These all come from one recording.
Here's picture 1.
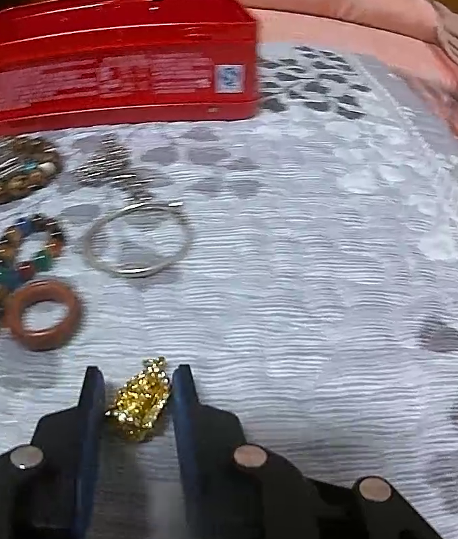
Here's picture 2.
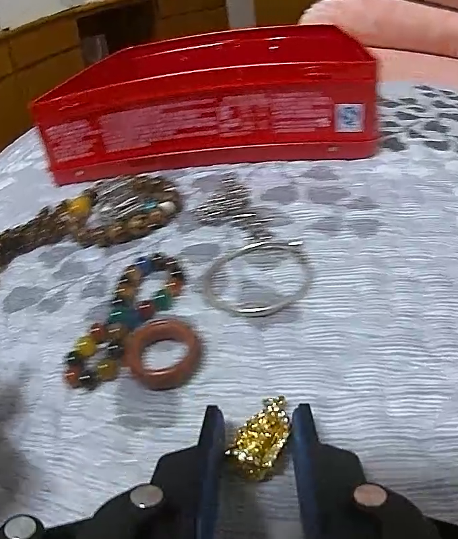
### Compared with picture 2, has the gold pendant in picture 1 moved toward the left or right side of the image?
left

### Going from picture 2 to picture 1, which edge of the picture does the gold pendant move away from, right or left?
right

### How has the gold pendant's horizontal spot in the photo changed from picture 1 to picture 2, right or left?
right

